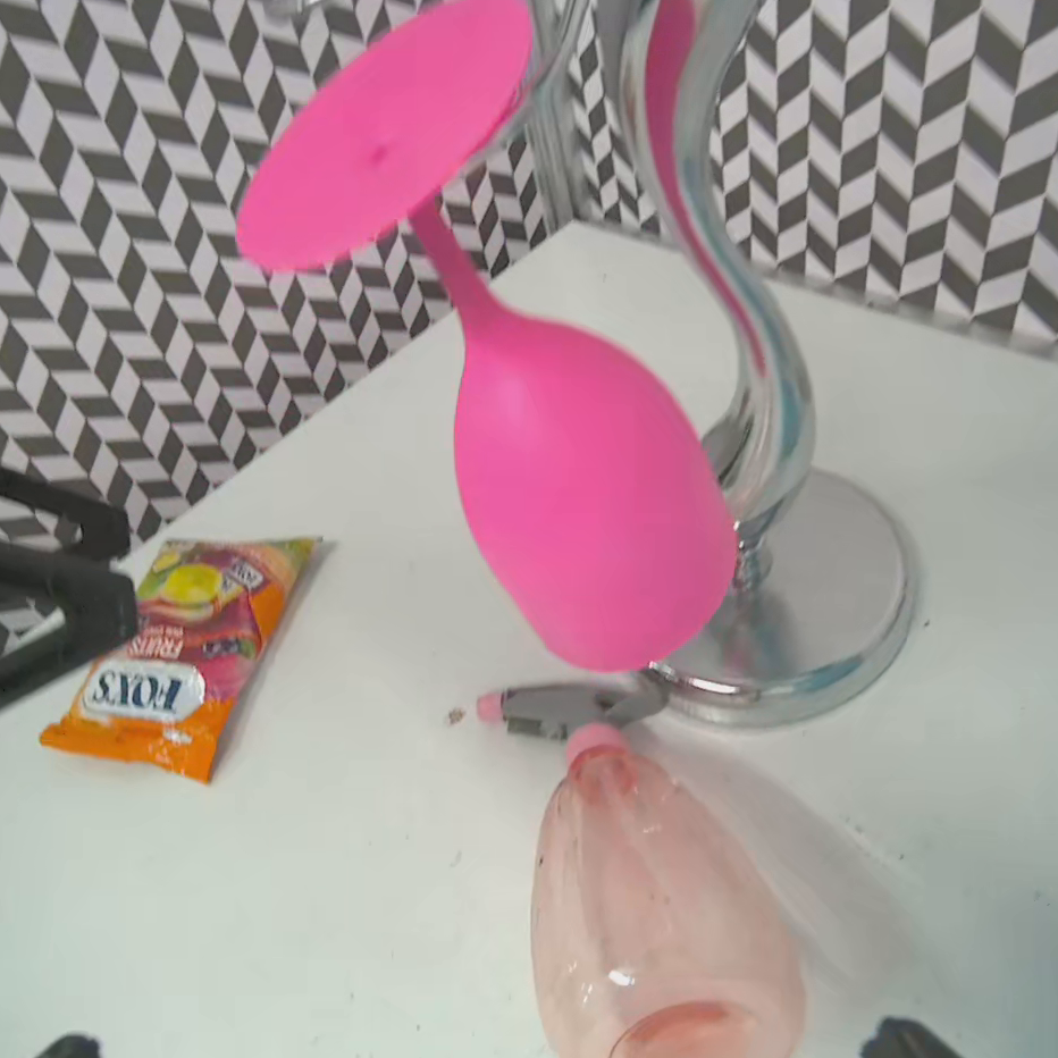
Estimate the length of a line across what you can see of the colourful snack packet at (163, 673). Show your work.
True size ≈ 14.5 cm
Edges: (124, 760), (224, 542)
Size in pixels = sqrt((224 - 124)^2 + (760 - 542)^2) = 240 px
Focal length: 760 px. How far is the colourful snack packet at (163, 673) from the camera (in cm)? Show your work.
Depth = focal length * true size / size in pixels = 760 * 14.5 / 240 = 45.9 cm
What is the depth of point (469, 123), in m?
0.152
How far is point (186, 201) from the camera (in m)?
0.544
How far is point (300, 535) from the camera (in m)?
0.532
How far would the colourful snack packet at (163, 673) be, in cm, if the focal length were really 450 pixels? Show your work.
Depth = focal length * true size / size in pixels = 450 * 14.5 / 240 = 27.2 cm
